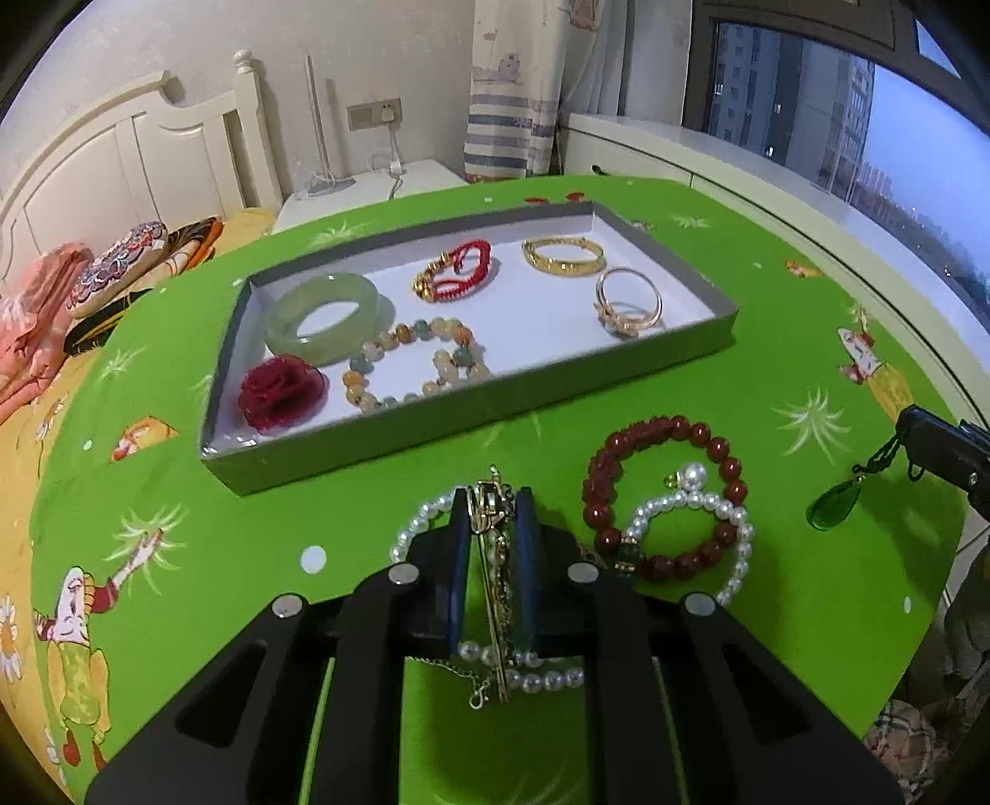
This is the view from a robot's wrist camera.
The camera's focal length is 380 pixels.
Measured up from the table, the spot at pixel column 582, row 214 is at 2 cm.
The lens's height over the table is 14 cm.
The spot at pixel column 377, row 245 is 2 cm above the table.
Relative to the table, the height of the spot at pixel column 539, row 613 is 6 cm.
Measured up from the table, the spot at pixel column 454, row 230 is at 2 cm.
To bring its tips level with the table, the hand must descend 2 cm.
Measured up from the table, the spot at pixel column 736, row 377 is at 0 cm.
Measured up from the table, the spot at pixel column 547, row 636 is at 6 cm.
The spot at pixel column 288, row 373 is 2 cm above the table.
